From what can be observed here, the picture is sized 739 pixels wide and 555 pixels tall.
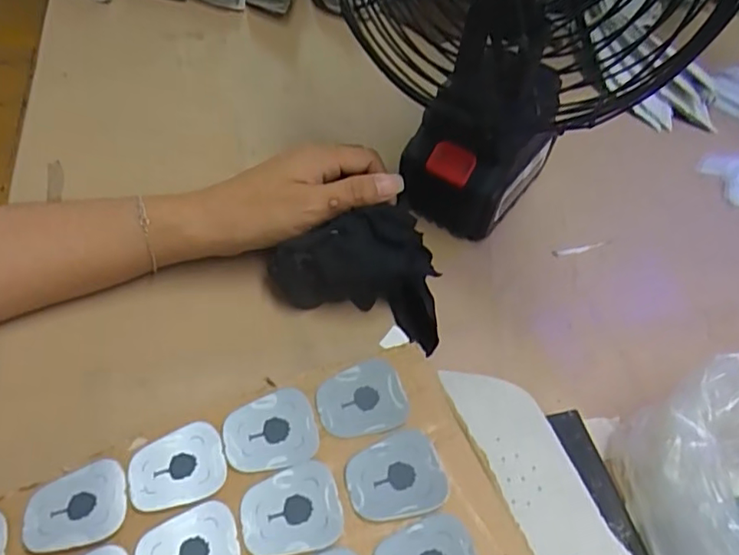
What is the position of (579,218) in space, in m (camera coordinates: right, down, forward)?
(0.157, -0.044, 0.438)

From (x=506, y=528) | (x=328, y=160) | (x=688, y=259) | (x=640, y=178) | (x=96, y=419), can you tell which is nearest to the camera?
(x=506, y=528)

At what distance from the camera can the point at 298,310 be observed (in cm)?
35.9

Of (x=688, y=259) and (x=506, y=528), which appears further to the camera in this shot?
(x=688, y=259)

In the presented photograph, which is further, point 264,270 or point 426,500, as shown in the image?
point 264,270

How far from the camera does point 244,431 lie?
0.251 meters

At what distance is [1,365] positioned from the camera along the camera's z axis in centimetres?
31.8

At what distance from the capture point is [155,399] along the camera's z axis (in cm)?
31.8

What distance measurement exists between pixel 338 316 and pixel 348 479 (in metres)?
0.134

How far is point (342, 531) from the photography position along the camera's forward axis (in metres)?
0.225

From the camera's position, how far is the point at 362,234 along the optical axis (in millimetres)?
328

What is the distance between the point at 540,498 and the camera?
24.1 centimetres

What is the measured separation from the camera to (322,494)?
0.235 m

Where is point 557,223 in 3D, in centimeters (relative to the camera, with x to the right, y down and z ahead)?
(13.8, -4.0, 43.2)

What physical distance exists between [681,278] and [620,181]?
0.106 m

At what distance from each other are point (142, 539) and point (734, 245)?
43.0cm

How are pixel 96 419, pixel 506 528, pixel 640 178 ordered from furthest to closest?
pixel 640 178, pixel 96 419, pixel 506 528

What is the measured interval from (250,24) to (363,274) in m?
0.368

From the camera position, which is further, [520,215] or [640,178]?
[640,178]

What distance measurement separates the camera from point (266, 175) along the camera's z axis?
0.346 metres

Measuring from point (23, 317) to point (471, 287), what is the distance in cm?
26.9

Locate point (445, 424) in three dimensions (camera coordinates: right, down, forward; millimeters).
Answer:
(33, 64, 257)

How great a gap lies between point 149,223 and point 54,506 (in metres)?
0.152
